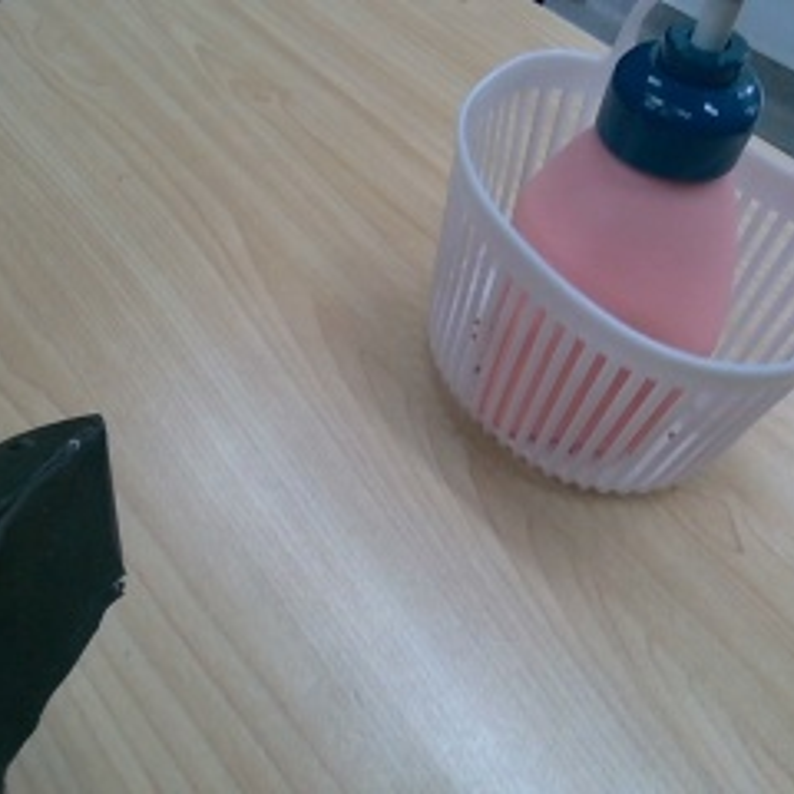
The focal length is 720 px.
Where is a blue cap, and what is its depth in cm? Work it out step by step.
Position in the image: (683, 100)
Endpoints: (610, 77), (754, 125)
Span in pixels = √((754 - 610)² + (125 - 77)²) = 152 px
True span ≈ 3.6 cm
Distance from the camera = focal length × true span / span in pixels = 720 × 3.6 / 152 = 17.1 cm
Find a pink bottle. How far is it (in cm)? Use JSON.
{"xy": [626, 233], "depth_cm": 18.8}
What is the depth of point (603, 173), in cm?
18.6
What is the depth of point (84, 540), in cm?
7.9
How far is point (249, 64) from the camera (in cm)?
39.8
